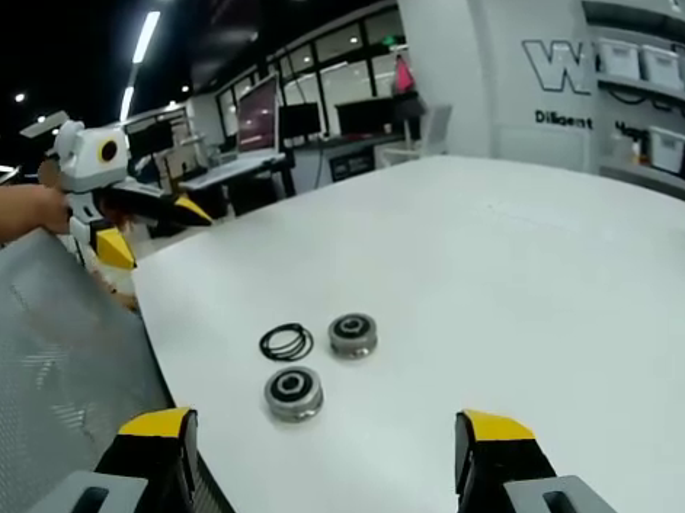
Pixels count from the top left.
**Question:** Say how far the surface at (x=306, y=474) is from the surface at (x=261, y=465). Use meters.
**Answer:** 0.031 meters

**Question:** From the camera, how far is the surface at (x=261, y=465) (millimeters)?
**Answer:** 161 millimeters

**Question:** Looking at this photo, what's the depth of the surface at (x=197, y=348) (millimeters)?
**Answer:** 280 millimeters

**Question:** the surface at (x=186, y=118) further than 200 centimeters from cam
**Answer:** yep

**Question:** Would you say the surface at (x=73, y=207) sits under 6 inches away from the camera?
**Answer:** nope

